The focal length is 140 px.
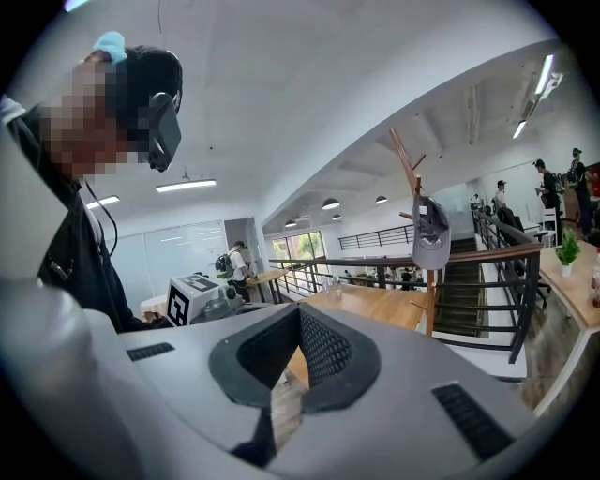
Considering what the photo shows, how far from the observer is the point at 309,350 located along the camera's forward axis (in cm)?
8.3

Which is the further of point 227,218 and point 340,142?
point 227,218

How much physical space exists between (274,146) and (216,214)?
91.05 inches

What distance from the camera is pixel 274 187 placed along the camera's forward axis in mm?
3104

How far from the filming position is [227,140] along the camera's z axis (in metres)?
2.473

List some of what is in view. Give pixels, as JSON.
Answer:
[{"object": "black railing", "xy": [517, 320]}]

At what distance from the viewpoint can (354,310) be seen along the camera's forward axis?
95.9 cm

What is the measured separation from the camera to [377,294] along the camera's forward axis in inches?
42.57

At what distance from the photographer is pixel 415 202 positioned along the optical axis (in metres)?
0.451

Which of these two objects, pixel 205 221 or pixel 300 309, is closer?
pixel 300 309

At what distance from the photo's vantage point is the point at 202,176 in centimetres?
324.9

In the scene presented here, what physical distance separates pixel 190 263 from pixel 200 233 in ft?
2.710

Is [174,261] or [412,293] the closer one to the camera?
[412,293]

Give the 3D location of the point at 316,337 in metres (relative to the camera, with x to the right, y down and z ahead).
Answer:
(0.010, 0.064, 0.079)

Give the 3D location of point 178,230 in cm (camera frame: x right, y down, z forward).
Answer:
(-318.5, -16.9, 306.1)

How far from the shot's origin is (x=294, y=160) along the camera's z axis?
7.323 ft

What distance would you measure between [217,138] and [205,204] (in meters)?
1.795

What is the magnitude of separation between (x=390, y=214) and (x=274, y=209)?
495.2 centimetres
